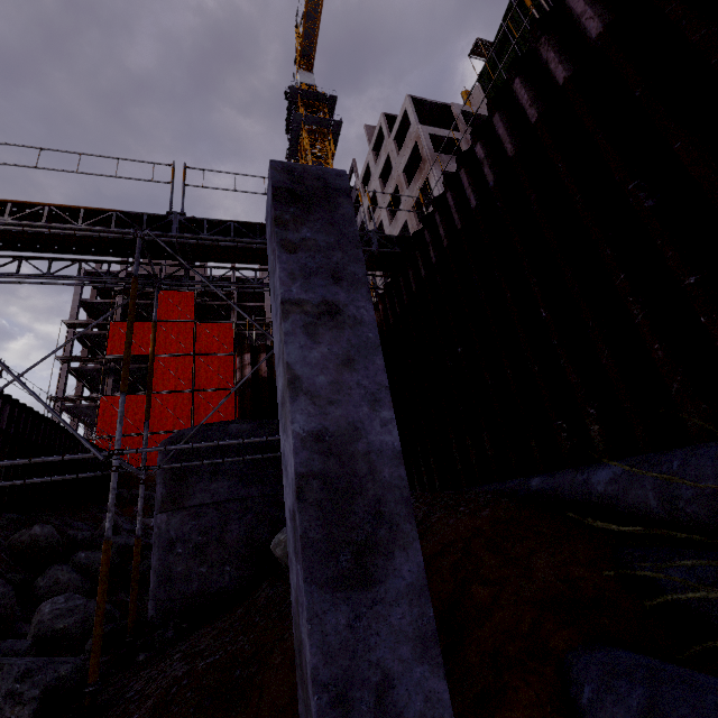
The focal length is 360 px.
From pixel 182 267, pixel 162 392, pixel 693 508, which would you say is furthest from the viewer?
pixel 162 392

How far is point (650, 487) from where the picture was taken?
2973 millimetres

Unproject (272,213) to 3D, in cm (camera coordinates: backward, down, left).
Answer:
(-260, -105, 63)

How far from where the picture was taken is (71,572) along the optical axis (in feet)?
31.4

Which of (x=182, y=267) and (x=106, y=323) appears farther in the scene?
(x=106, y=323)

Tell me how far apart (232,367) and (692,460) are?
128 ft

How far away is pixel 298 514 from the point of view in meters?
1.75

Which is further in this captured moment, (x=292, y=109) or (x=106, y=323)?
(x=292, y=109)

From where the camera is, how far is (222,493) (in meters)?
6.98

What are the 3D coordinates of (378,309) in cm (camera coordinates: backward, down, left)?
(-1079, -150, -59)

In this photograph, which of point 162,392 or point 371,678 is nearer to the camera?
point 371,678

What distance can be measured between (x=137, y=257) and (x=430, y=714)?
7012 millimetres

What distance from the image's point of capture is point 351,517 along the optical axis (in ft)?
5.93

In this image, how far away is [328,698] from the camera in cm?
149

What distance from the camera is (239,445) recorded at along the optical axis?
24.3 ft

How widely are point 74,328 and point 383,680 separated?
46.0m

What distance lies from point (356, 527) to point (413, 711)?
0.76m

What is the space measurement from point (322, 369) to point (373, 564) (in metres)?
1.04

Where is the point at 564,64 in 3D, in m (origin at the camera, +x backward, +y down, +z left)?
(-4.48, -3.67, -2.57)

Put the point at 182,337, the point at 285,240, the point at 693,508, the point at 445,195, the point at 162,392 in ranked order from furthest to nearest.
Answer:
1. the point at 182,337
2. the point at 162,392
3. the point at 445,195
4. the point at 693,508
5. the point at 285,240

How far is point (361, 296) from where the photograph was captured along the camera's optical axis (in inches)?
94.7

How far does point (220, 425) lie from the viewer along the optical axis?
7480 millimetres

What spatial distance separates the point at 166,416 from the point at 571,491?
37.2 meters
